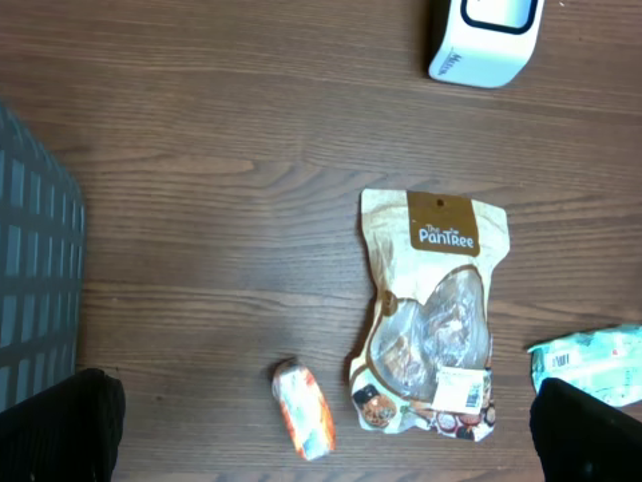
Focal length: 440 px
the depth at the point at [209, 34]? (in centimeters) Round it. It's roughly 42 cm from the lens.
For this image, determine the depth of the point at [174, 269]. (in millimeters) Its depth is about 394 mm.
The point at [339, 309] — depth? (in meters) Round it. Somewhere near 0.41 m.
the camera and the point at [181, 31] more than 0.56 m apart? nope
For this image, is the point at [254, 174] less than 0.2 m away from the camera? nope
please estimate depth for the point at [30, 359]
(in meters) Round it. It's about 0.25 m away.
